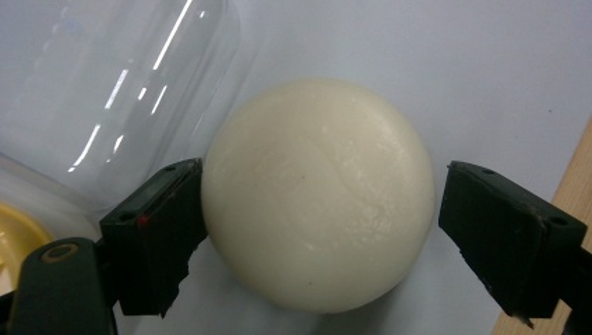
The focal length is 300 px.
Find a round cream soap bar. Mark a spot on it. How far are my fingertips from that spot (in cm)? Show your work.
Where the fingertips would meet: pixel (321, 187), depth ≈ 11.4 cm
Round cream soap bar: pixel (317, 182), depth ≈ 7.8 cm
Forward = object depth - fingertip depth = 7.8 - 11.4 = -3.6 cm
Right of the fingertips ≈ -0.4 cm
Down from the fingertips ≈ -0.4 cm
Total distance = √(forward² + right² + down²) = √((-3.6)² + (-0.4)² + (-0.4)²) = 3.6 cm
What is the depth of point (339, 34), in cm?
11.7
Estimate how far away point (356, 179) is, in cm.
7.8
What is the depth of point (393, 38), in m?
0.116
